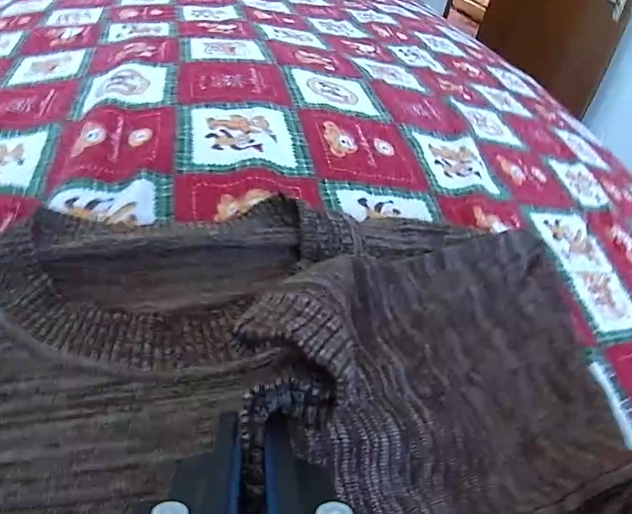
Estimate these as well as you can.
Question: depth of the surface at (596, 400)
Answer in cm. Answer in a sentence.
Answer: Looking through the camera, the surface at (596, 400) is about 21.6 cm away.

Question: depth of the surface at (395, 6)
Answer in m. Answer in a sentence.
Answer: The estimated depth of the surface at (395, 6) from the camera is 0.843 m.

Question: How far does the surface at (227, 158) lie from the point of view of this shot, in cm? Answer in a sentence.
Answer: Along the camera's viewing axis, the surface at (227, 158) is 29.4 cm out.

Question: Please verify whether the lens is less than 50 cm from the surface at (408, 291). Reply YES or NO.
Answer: YES

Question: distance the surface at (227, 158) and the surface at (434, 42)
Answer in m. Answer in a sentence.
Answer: The segment joining the surface at (227, 158) and the surface at (434, 42) has a length of 0.567 m.

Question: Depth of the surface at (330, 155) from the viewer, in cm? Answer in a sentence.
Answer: The distance between the lens and the surface at (330, 155) is 32.7 cm.

